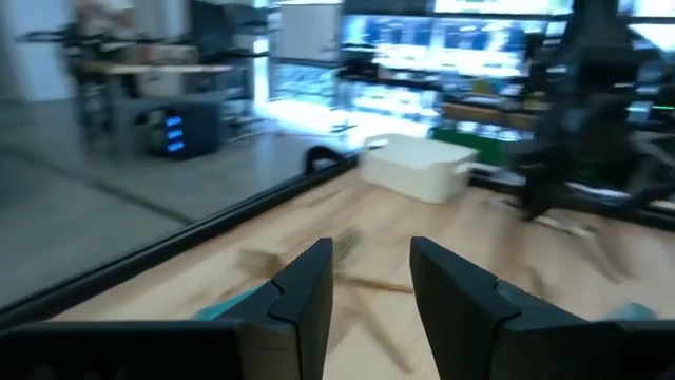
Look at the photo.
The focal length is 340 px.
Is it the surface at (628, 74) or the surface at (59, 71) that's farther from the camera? surface at (59, 71)
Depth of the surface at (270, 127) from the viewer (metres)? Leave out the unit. 4.40
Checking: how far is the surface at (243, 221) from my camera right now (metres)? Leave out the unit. 0.50
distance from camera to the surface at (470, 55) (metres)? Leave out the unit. 3.48
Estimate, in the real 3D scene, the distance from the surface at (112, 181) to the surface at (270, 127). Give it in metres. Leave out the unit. 2.05
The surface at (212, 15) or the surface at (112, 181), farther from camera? surface at (212, 15)
